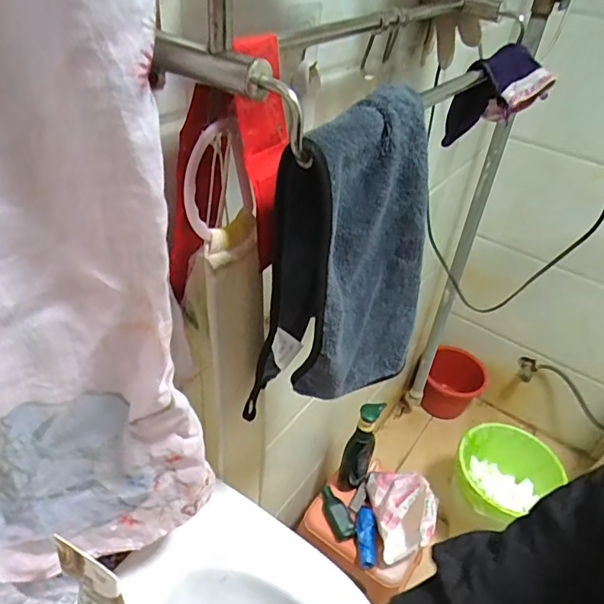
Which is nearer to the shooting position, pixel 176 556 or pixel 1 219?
pixel 1 219

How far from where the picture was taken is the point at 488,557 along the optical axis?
354mm

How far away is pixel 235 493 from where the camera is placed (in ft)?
1.949

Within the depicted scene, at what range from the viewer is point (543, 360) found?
5.055ft

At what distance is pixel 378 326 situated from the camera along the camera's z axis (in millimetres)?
496

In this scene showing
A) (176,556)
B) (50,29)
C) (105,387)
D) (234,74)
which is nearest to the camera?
(50,29)

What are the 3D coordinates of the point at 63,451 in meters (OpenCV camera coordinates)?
(-0.176, 0.110, 0.376)

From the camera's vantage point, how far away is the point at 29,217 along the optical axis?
0.288 m

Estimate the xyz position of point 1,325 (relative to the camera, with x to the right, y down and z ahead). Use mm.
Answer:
(-183, 14, 310)

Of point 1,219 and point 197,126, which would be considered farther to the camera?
point 197,126

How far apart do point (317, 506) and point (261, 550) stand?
1.986ft

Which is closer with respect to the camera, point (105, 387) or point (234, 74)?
point (234, 74)

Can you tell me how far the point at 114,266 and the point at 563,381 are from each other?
157.6 cm

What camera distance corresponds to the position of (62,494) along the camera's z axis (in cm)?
40.3

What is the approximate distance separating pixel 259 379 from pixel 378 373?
0.123 metres

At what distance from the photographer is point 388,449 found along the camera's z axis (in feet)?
5.248

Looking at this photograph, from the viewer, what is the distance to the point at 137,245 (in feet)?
0.933

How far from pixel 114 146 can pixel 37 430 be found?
0.218 m

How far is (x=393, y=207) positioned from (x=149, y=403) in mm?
244

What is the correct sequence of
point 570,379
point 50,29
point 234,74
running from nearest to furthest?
point 50,29
point 234,74
point 570,379

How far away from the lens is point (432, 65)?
75.3 centimetres

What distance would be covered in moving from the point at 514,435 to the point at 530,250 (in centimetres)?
53.3

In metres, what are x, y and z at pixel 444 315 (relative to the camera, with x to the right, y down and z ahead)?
(0.376, 0.035, 1.340)
